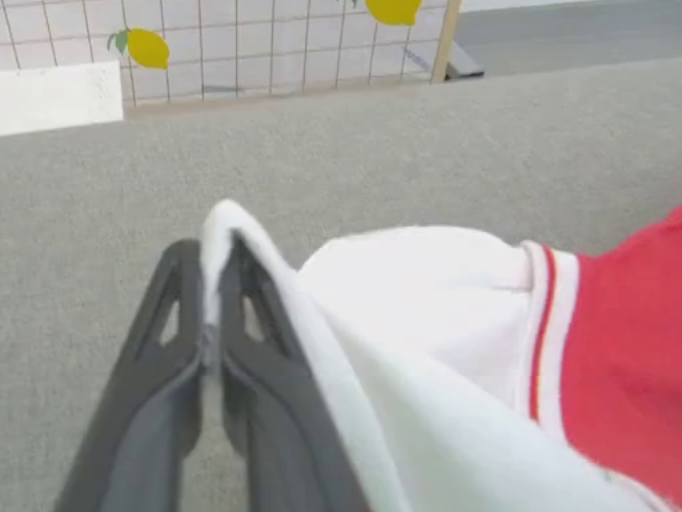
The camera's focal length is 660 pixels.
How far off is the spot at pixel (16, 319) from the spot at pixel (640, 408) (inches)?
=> 8.9 in
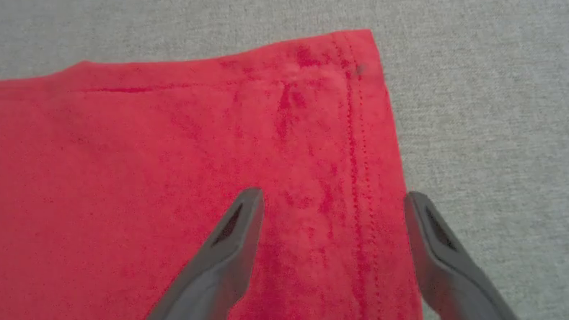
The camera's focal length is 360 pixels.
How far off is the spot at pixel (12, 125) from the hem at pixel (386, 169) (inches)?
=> 6.2 in
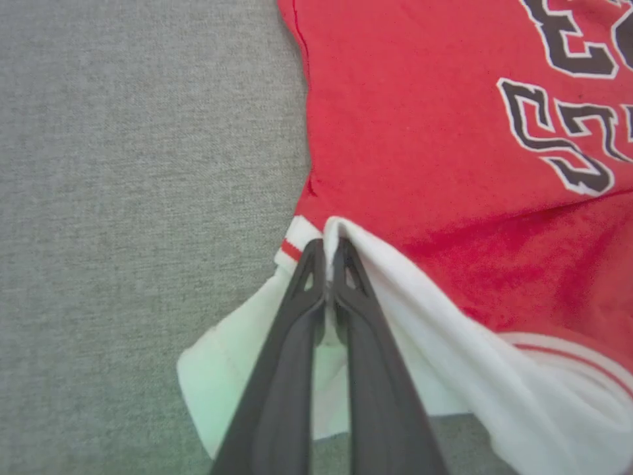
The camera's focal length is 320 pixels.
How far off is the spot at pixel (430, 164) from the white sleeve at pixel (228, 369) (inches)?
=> 4.1 in
